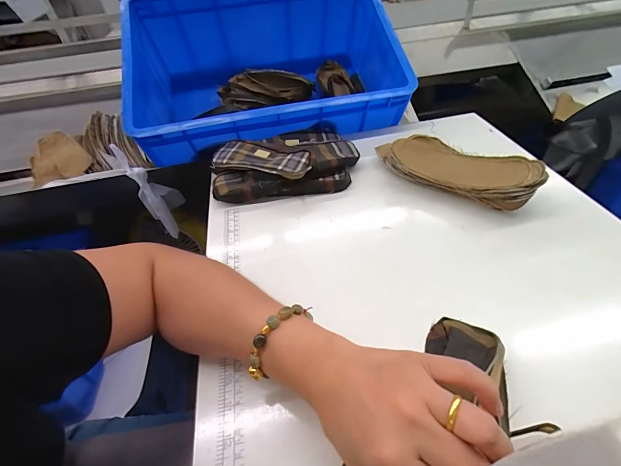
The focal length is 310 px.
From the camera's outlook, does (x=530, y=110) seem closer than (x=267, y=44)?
No

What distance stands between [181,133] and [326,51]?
505mm

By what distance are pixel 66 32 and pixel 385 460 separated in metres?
1.464

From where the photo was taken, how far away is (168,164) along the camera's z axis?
588 millimetres

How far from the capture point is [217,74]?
2.468ft

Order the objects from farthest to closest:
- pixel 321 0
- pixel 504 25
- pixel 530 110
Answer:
pixel 530 110
pixel 504 25
pixel 321 0

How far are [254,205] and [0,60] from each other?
0.797 metres

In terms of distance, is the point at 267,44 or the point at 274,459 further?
the point at 267,44

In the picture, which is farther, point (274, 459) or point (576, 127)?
point (576, 127)

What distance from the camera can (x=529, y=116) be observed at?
1.718 metres

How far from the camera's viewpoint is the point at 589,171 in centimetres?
95.7

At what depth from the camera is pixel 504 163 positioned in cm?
43.0

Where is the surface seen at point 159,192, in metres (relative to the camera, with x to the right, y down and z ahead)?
(-0.292, -0.078, 0.592)

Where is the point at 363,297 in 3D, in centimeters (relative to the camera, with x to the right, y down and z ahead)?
(8.2, 9.9, 47.3)

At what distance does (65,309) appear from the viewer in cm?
23.2

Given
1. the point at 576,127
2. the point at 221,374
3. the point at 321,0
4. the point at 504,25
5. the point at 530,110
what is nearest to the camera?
the point at 221,374

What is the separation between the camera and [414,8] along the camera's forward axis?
1300 mm

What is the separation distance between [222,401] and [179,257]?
0.473 feet

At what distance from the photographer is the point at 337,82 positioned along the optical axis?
0.792 m

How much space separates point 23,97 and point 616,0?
64.91 inches

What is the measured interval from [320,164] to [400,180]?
0.428 ft

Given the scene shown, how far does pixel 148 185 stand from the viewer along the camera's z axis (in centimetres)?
57.6

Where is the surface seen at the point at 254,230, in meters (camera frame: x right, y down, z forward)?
(-0.082, -0.004, 0.453)
